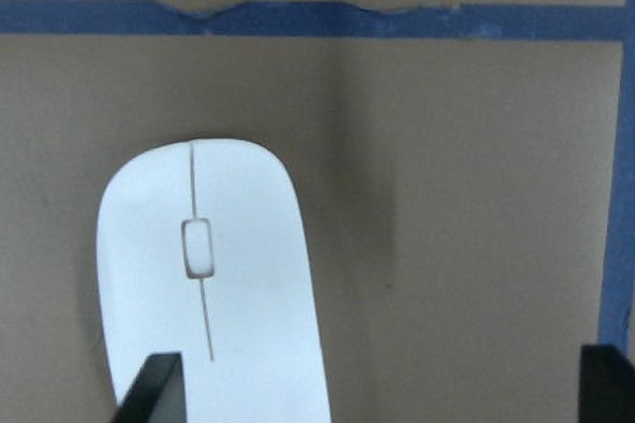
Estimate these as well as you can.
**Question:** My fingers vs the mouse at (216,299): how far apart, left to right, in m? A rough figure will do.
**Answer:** 0.04 to the left

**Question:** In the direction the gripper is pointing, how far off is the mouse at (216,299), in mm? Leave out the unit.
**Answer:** 12

